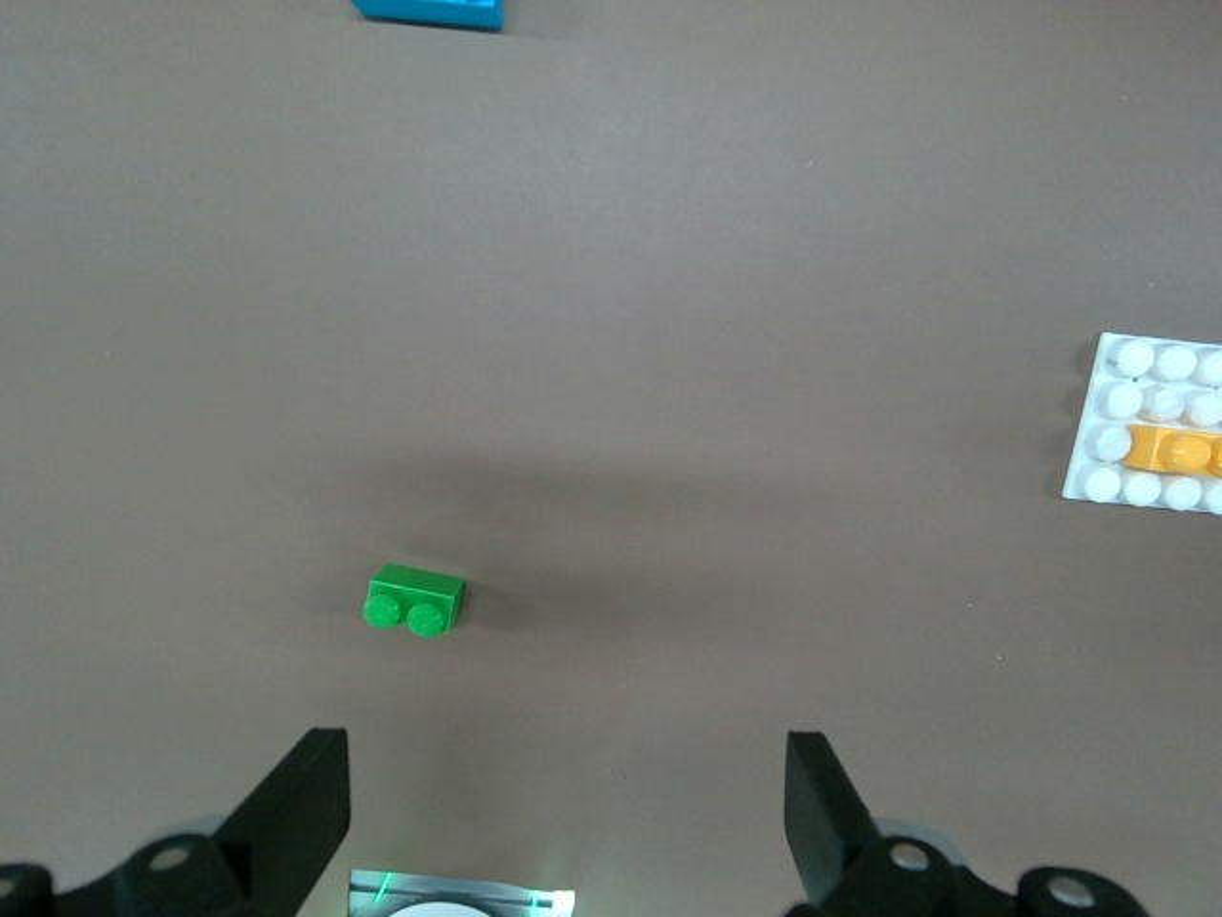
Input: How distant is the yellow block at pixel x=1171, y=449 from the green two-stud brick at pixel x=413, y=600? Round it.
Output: 0.57 m
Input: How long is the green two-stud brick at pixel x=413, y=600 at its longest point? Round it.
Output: 0.07 m
